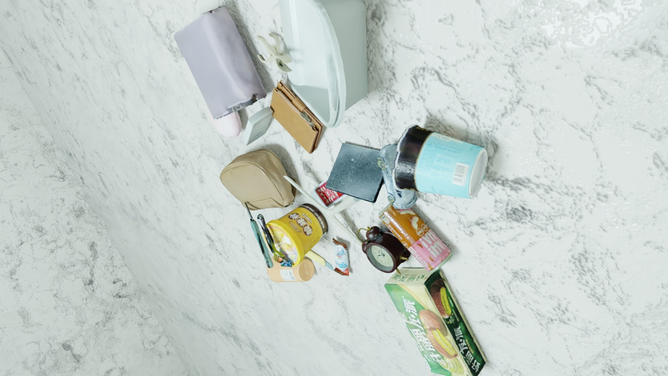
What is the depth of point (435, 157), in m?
0.69
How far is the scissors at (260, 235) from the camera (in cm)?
114.0
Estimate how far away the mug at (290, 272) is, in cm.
129.1
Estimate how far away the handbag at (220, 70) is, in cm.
99.8
